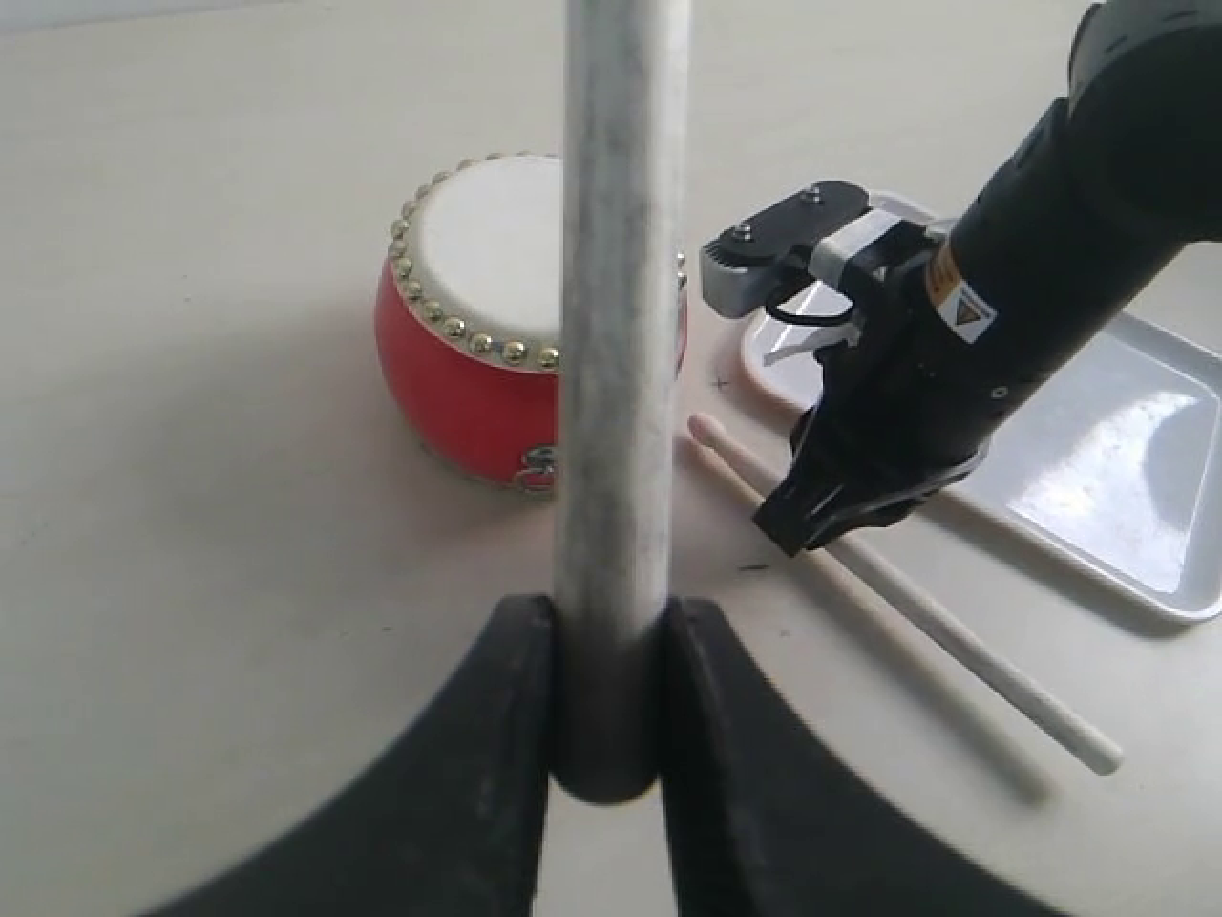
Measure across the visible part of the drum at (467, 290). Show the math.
Real size ≈ 13.3 cm
Opposite edges: (465, 471), (470, 162)
Size in pixels = √((470 - 465)² + (471 - 162)²) = 309 px
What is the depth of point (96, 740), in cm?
34.8
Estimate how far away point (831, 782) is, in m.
0.077
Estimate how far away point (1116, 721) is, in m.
0.409
